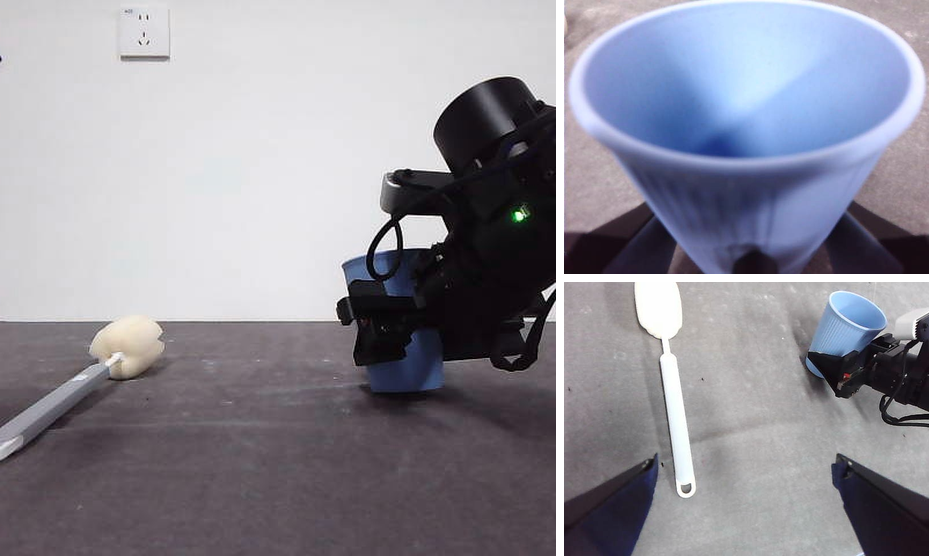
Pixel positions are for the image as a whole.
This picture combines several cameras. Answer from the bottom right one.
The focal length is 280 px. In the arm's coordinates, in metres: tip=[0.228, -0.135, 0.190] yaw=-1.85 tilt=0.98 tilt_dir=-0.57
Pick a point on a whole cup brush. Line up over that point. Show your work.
Whole cup brush: pixel (673, 407)
Where the gripper would land: (675, 526)
Offset right in the image ≈ -0.022 m
Offset up in the image ≈ 0.117 m
Image right, in the arm's axes = (cos(yaw), sin(yaw)) = (cos(-1.85), sin(-1.85)) = (-0.276, -0.961)
Image up, in the arm's axes = (-sin(yaw), cos(yaw)) = (0.961, -0.276)
Move = offset right × image right + offset up × image up = -0.022 × (-0.276, -0.961) + 0.117 × (0.961, -0.276) = (0.119, -0.011) m
Goal = tip + move = (0.228, -0.135) + (0.119, -0.011) = (0.347, -0.146) m
Distance to move = √(0.119² + (-0.011)²) = 0.120 m
Lined up to begin with (within 0.02 m)? 0.120 ≥ 0.02, so no
